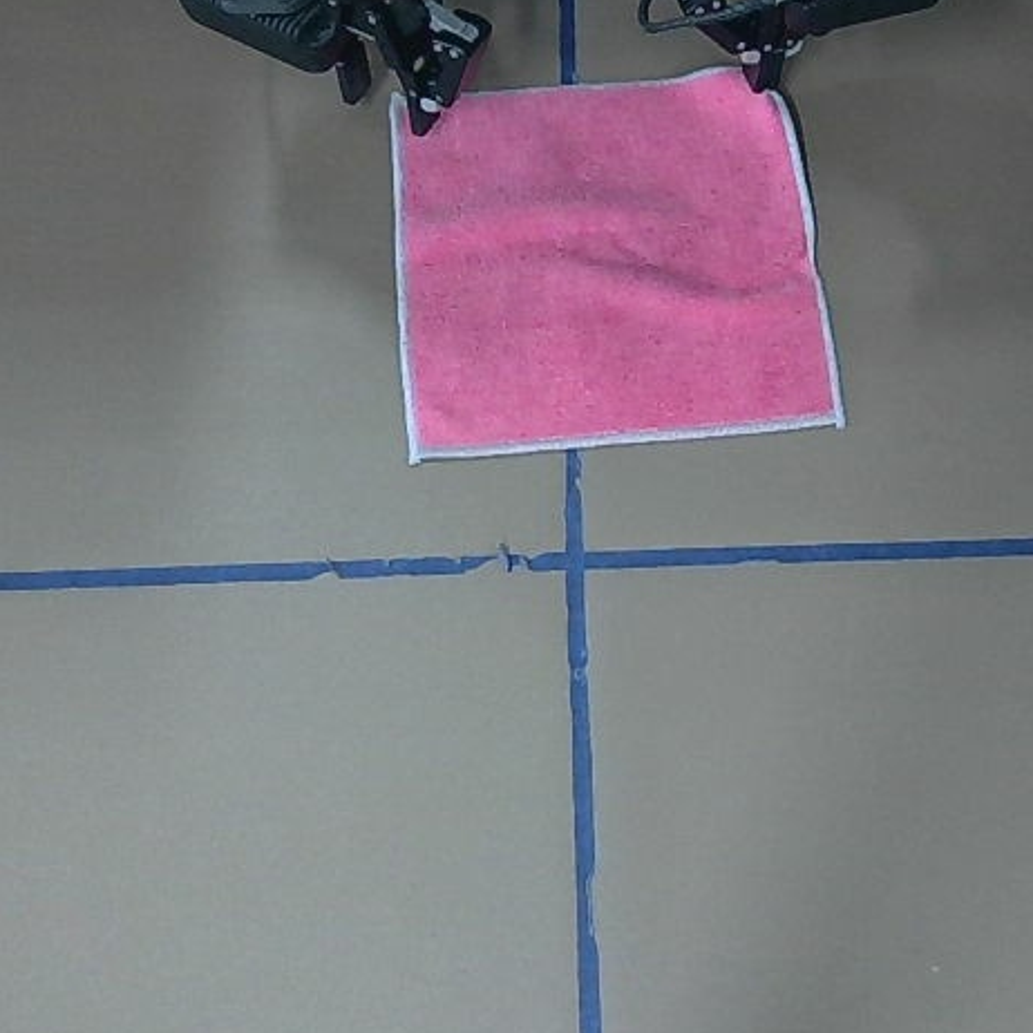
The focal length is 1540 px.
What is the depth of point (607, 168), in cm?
92.6
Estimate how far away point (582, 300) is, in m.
0.893
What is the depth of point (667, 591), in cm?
83.0
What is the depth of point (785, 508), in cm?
85.1
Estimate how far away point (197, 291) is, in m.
0.891
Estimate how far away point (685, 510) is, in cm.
84.8
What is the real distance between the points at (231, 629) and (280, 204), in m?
0.258
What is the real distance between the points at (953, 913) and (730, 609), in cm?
18.9
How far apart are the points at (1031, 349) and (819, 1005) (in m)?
0.380
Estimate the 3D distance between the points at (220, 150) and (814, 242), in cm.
36.2
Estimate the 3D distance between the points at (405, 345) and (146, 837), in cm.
29.2
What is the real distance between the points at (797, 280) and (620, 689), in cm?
26.0
